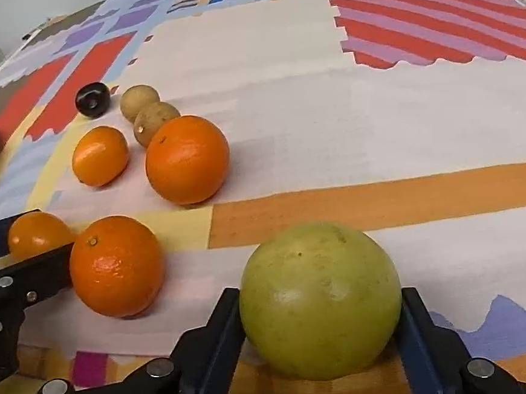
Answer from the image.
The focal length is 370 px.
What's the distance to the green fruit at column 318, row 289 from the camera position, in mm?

roughly 92 mm

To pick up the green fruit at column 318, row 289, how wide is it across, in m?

roughly 0.046 m

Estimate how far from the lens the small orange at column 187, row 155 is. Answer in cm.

roughly 14.8 cm

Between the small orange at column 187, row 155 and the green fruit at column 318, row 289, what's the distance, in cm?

roughly 8.8 cm

